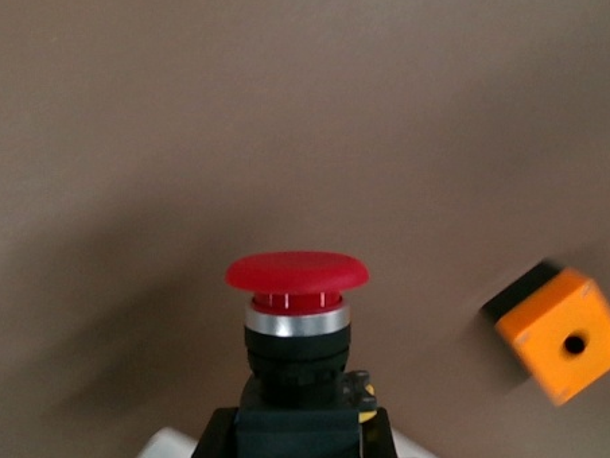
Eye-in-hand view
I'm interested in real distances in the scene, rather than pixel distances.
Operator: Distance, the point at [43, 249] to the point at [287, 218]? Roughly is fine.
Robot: Approx. 18cm.
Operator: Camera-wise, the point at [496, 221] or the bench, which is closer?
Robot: Not in this picture.
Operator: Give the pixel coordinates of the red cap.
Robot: [296, 271]
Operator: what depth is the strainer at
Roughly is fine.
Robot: No strainer in this image.
